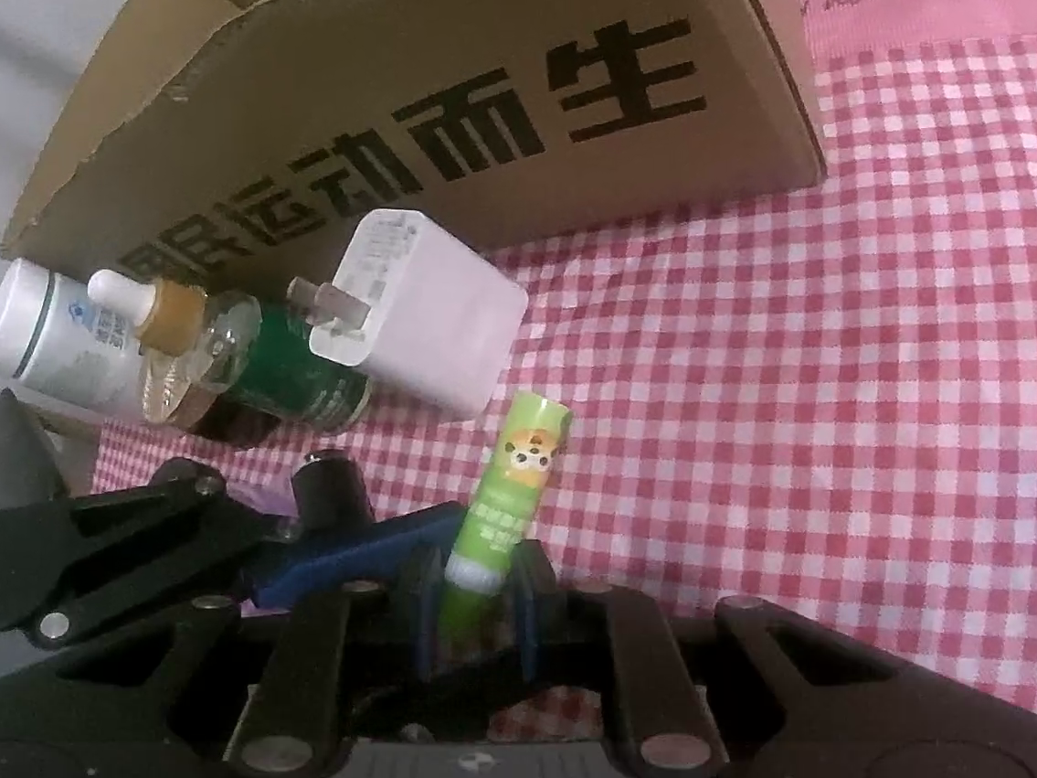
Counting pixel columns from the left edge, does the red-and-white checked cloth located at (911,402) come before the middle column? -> No.
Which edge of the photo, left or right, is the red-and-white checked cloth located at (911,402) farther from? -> Left.
